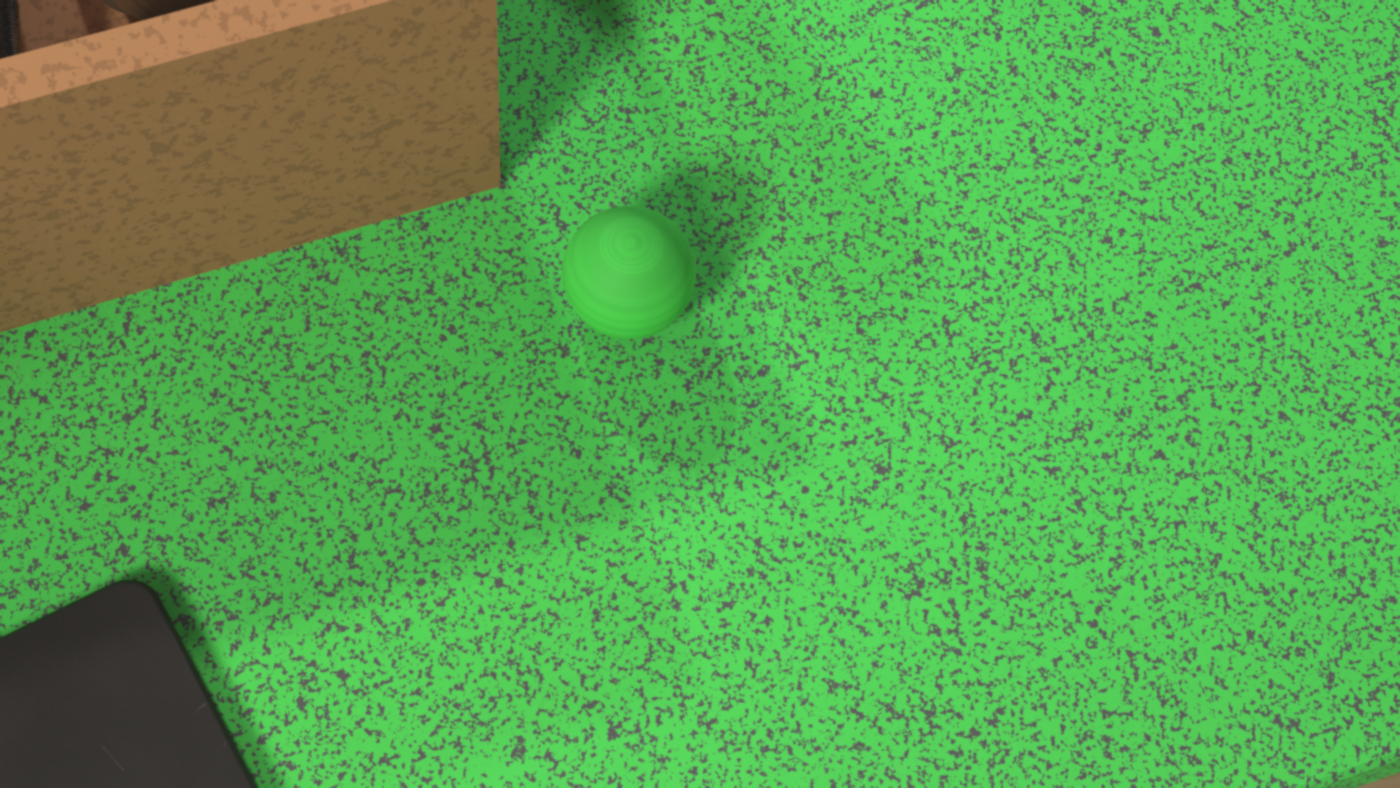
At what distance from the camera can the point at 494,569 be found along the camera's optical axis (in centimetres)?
71.8

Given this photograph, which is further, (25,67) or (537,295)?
(537,295)

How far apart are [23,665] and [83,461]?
66 mm

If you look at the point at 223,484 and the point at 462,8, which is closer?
the point at 462,8

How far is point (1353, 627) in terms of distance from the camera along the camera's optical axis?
72.8cm

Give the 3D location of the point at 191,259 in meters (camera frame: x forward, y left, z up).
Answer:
(0.739, 0.152, 0.040)

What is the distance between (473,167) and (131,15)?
0.119 m

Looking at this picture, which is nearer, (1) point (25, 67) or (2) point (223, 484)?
(1) point (25, 67)

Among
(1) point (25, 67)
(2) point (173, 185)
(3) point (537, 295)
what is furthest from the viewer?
(3) point (537, 295)

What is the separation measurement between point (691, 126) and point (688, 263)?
0.070 meters

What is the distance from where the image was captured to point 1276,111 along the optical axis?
2.615 feet

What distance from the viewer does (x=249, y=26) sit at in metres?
0.647

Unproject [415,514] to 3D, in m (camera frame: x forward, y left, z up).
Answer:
(0.723, 0.083, -0.035)

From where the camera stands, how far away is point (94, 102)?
646 millimetres

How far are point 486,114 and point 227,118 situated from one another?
8.3 centimetres

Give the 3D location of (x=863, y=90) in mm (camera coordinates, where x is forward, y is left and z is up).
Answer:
(790, -52, 97)

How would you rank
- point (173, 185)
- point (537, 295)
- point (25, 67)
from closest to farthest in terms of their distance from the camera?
point (25, 67), point (173, 185), point (537, 295)

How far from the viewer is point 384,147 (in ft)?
2.365

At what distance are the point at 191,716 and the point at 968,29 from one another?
1.081ft

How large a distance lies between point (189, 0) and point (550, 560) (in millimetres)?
212

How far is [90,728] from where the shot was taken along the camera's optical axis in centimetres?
68.3

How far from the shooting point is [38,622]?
694mm

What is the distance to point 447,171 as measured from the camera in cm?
74.7
